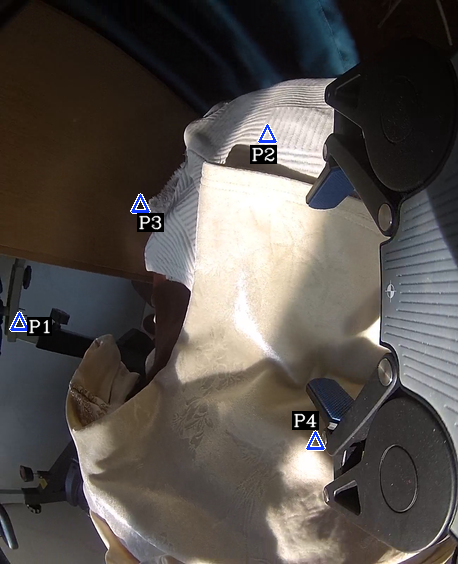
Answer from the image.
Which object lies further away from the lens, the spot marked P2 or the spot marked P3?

The spot marked P3

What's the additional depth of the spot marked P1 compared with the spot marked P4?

30.4 cm

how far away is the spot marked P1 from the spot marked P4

62.1 cm

